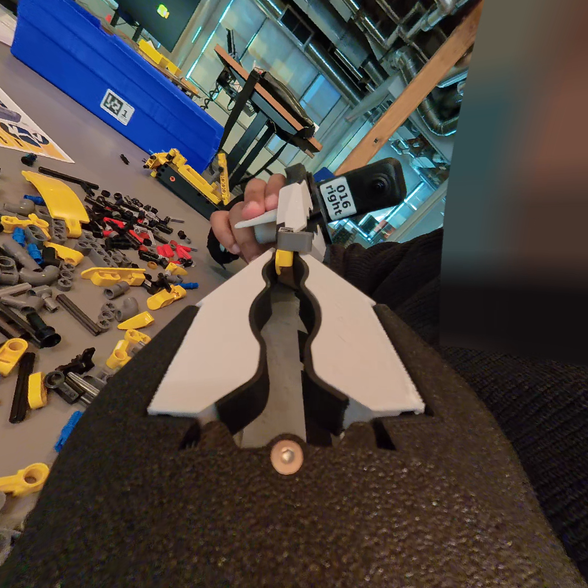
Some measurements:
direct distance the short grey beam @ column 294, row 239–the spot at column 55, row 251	6 inches.
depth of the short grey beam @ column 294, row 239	5 inches.
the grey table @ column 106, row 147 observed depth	14 inches.
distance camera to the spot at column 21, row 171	8 inches.
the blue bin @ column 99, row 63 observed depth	15 inches.
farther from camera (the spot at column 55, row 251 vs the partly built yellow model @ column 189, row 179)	The partly built yellow model @ column 189, row 179.
